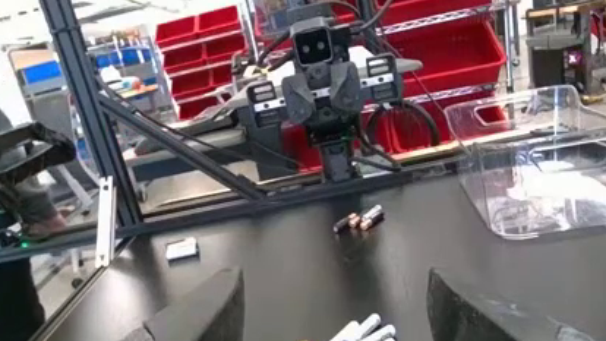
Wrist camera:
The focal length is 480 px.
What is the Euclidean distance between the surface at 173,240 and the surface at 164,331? 0.636 m.
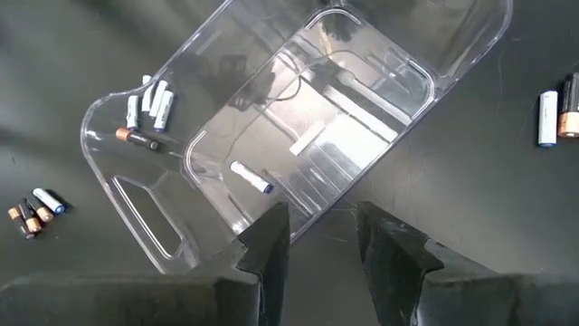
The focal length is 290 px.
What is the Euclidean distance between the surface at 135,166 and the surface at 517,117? 0.313 m.
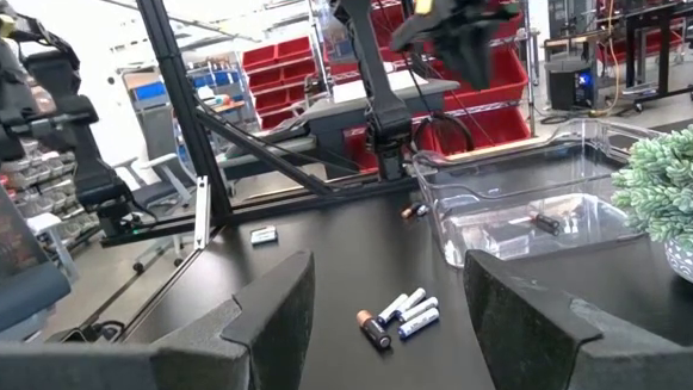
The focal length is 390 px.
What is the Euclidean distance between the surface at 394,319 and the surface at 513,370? 0.303 m.
